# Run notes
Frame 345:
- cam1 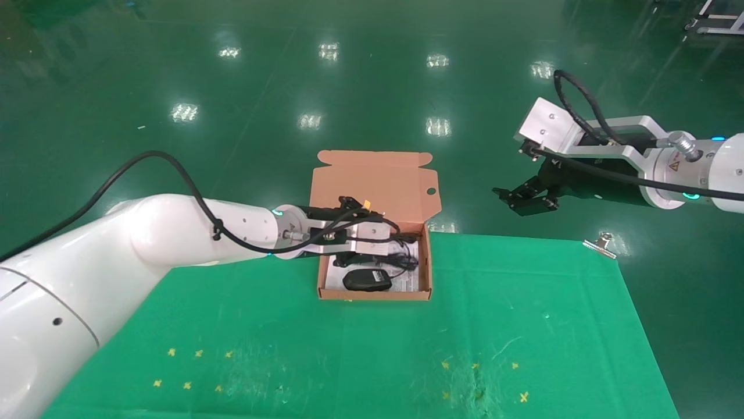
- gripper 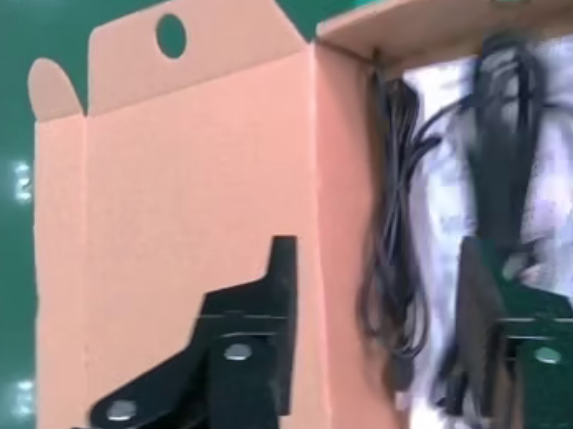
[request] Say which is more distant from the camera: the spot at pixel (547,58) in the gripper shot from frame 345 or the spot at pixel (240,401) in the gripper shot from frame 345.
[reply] The spot at pixel (547,58) in the gripper shot from frame 345 lies farther out.
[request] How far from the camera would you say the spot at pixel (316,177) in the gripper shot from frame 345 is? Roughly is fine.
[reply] Approximately 324 mm.
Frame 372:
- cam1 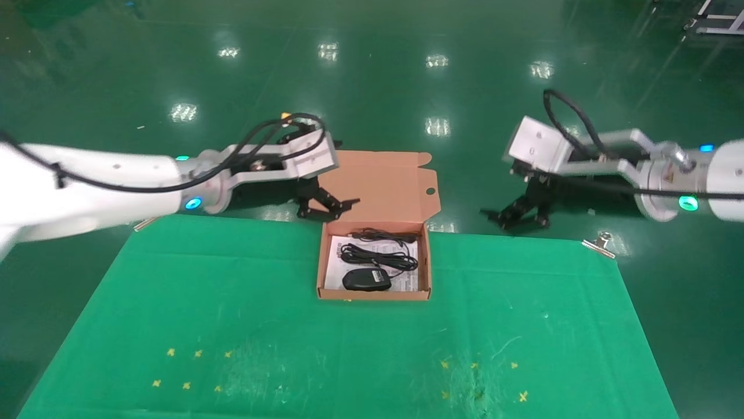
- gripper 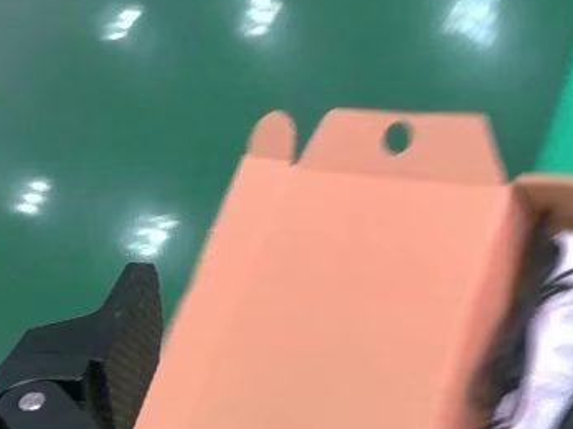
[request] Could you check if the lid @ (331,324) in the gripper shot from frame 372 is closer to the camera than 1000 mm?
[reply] Yes
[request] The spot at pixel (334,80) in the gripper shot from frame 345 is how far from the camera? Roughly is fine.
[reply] 331 mm from the camera.
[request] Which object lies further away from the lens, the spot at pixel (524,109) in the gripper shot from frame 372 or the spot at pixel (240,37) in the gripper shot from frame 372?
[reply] The spot at pixel (240,37) in the gripper shot from frame 372 lies farther out.
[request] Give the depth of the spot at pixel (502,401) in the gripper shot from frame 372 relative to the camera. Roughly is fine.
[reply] 415 mm.
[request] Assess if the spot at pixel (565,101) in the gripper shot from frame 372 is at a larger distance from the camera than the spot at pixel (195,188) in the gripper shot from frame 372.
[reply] No
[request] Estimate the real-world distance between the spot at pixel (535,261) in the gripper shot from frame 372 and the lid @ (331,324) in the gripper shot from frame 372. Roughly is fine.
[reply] ~138 mm
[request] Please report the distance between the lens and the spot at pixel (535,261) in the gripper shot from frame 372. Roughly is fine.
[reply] 440 mm from the camera.
